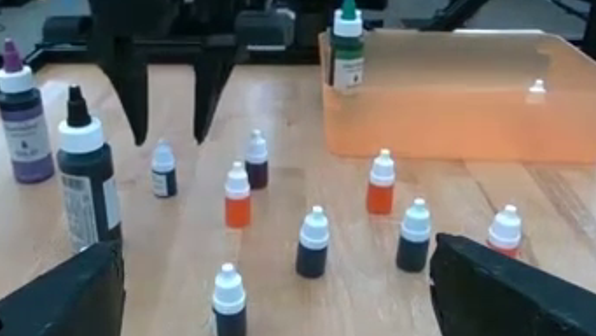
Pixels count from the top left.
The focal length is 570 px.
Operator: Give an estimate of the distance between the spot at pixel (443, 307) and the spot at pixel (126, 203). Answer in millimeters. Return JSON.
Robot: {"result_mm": 375}
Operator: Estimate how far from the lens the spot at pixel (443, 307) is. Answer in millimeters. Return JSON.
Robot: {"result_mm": 105}
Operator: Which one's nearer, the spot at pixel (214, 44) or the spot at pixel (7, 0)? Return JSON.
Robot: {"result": "spot at pixel (214, 44)"}
